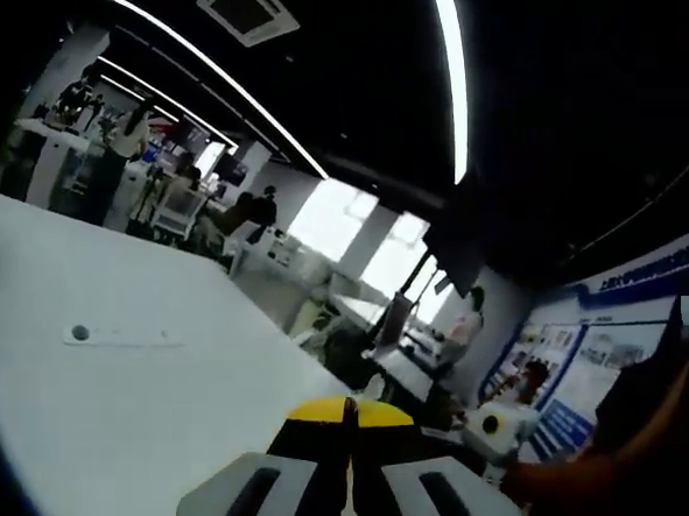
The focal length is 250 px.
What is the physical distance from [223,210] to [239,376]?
334.7cm

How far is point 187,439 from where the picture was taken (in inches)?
9.19

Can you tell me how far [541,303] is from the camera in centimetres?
301.3

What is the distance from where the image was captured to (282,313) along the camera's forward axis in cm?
103.5

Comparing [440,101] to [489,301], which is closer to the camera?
[440,101]

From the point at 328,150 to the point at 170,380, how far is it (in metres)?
4.80

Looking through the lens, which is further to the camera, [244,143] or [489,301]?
[244,143]

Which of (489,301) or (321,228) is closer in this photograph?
(489,301)

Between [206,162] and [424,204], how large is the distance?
213.39 inches

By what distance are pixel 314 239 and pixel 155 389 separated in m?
5.19

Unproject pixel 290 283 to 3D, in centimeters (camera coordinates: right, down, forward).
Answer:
(-23.2, 10.9, 105.0)

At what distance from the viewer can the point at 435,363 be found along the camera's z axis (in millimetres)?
1928

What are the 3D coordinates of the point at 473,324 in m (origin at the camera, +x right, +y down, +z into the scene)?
(1.290, 0.640, 2.157)

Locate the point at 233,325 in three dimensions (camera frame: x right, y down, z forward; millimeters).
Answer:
(-336, 197, 673)

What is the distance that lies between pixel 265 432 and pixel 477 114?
2610 mm

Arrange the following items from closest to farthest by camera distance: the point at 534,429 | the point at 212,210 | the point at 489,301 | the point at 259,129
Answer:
the point at 534,429
the point at 212,210
the point at 489,301
the point at 259,129

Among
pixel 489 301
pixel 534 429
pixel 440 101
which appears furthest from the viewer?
pixel 489 301

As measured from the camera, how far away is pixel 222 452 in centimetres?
25.4

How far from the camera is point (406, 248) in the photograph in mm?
4784

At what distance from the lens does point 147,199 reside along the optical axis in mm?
2291

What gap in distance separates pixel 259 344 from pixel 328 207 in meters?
5.03

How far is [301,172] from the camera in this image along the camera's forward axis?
234.22 inches

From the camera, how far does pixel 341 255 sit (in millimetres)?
5143
